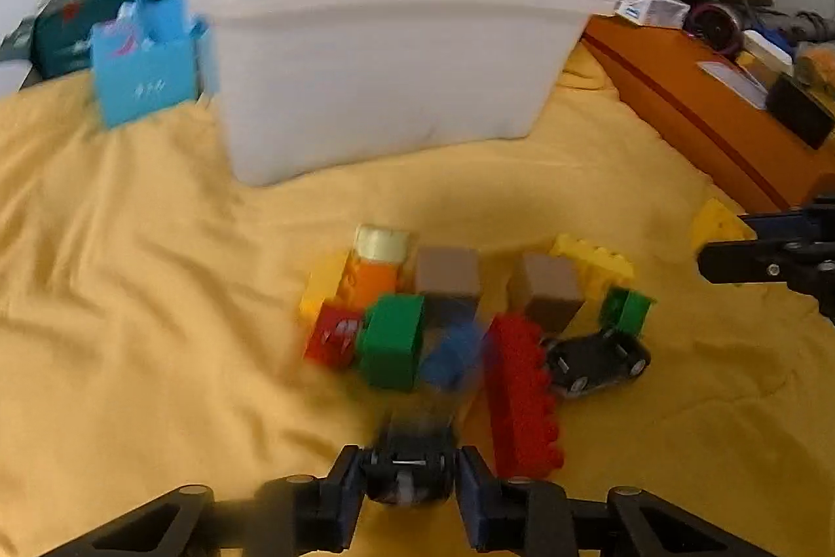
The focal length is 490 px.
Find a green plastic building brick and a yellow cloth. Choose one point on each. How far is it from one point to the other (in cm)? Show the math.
Green plastic building brick: pixel (389, 341), depth ≈ 19.6 cm
Yellow cloth: pixel (112, 335), depth ≈ 20.2 cm
Difference across the image ≈ 13.3 cm
Depth difference = 20.2 − 19.6 = 0.6 cm
Total distance = √(difference across the image² + depth difference²) = √(13.3² + 0.6²) = 13.3 cm
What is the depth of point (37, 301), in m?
0.200
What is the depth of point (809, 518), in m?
0.194
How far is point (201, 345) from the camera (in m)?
0.206
